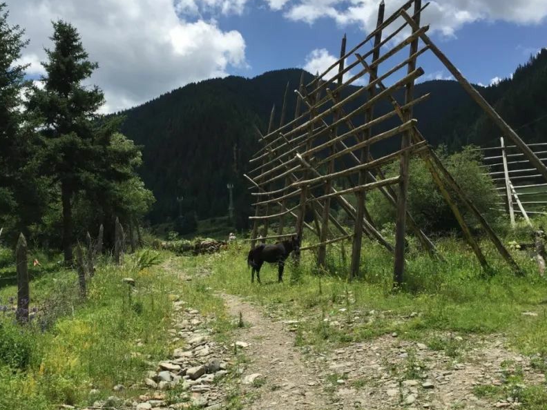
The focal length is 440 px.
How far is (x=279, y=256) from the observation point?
13.5 meters

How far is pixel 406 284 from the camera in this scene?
10241 mm

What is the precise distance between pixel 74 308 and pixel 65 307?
38 centimetres

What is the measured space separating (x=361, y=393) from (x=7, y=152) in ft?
65.6

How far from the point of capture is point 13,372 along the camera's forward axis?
592cm

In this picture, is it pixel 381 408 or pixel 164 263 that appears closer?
pixel 381 408

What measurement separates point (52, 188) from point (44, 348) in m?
16.5

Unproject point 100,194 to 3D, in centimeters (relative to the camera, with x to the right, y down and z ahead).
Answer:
(-919, -56, 2238)

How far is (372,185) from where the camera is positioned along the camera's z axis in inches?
441

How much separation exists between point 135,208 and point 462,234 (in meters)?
19.0

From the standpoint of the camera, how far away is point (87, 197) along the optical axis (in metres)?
22.4

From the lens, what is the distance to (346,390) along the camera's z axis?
5.65m

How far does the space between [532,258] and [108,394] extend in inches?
421

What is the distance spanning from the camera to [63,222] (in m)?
24.6

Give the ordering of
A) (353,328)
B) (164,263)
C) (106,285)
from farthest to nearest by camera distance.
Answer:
1. (164,263)
2. (106,285)
3. (353,328)

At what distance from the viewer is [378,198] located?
20872 millimetres

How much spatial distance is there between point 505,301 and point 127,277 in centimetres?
1065

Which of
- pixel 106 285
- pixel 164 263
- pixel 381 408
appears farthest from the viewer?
pixel 164 263

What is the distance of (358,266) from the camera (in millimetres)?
12170

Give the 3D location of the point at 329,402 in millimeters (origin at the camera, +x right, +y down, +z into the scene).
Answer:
(667, 2415, 5367)

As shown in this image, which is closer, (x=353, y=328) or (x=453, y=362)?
(x=453, y=362)

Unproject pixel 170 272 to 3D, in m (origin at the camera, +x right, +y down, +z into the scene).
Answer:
(-4.26, 2.82, 17.68)

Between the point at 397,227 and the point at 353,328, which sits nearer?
the point at 353,328
